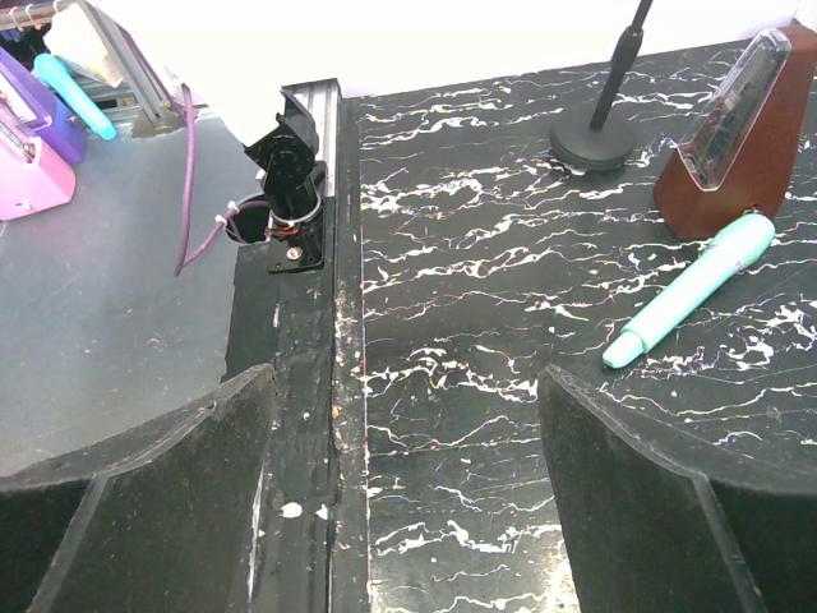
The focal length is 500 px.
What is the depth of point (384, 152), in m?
0.715
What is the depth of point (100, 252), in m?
0.674
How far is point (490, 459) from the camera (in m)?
0.446
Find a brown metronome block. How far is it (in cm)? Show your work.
Position in the image: (730, 165)
Endpoints: (704, 108), (793, 164)
Size in the image = √((793 - 704)² + (164 - 108)²) = 105 px
Physical size ≈ 10.1 cm
Depth = focal length · physical size / size in the image = 500 · 10.1 / 105 = 48.1 cm
